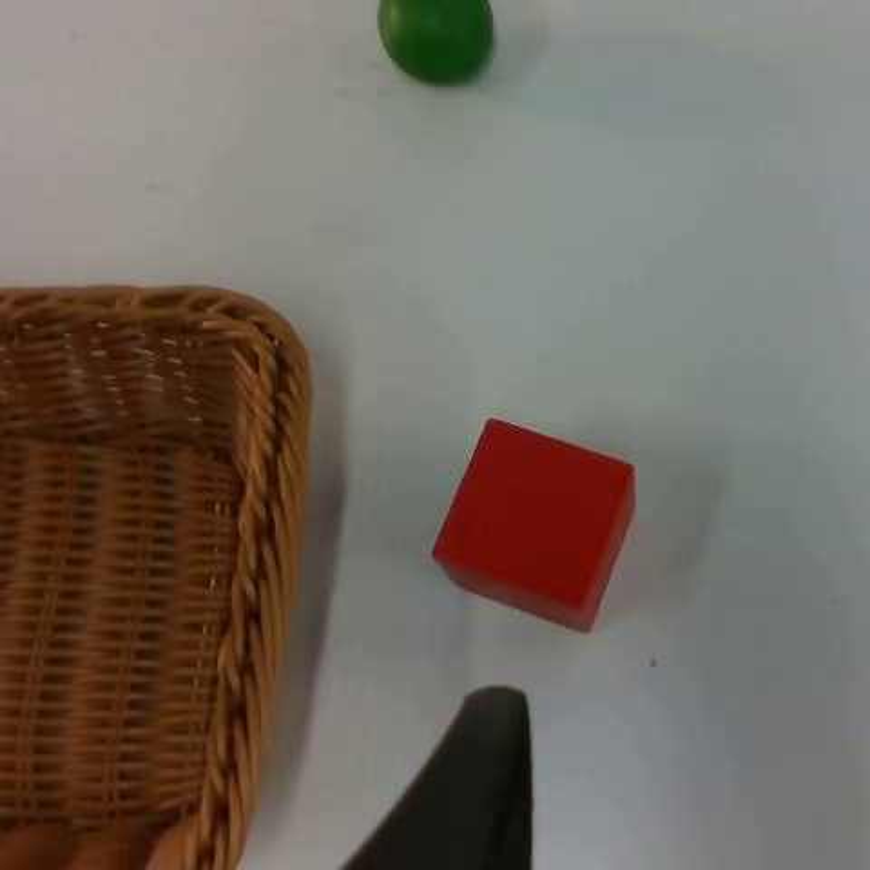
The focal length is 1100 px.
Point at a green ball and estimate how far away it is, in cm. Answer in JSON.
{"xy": [437, 40], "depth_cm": 41.9}
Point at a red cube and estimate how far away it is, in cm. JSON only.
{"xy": [537, 521], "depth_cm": 33.6}
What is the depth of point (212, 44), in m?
0.459
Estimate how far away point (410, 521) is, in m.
0.389
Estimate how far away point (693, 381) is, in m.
0.402
